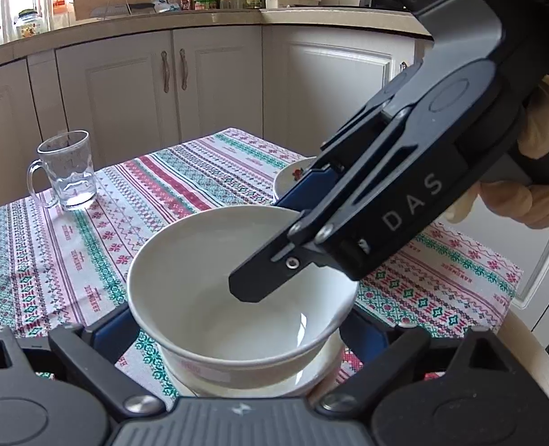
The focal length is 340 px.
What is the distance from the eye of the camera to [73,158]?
1.251 feet

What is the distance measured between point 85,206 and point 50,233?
0.231ft

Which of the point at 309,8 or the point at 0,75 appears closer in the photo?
the point at 0,75

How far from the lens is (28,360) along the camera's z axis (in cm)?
6.4

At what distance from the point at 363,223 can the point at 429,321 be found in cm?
23.1

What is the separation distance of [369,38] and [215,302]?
91.1cm

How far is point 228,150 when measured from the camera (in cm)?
58.5

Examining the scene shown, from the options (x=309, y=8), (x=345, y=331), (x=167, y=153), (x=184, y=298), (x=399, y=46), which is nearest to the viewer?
(x=345, y=331)

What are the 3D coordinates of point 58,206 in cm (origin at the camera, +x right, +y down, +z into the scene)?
(-32.2, -2.7, 42.6)

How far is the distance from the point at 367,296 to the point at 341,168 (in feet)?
0.504

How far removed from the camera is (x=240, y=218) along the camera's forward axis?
18.9 centimetres

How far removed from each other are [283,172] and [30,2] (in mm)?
1315

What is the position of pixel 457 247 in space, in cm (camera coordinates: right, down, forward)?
(22.0, 2.9, 35.8)

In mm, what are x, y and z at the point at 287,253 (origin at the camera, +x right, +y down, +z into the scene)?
(5, 12, 126)

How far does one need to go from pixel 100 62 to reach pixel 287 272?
0.988m

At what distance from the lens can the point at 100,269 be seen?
0.322 metres

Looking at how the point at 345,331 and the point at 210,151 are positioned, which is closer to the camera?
the point at 345,331

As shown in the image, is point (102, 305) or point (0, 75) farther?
point (0, 75)

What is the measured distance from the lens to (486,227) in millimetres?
787

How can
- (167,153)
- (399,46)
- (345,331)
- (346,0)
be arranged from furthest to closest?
(346,0)
(399,46)
(167,153)
(345,331)

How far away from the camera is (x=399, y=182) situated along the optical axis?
8.5 centimetres

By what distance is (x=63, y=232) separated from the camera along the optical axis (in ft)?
1.218

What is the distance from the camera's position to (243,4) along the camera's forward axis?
1.238 meters
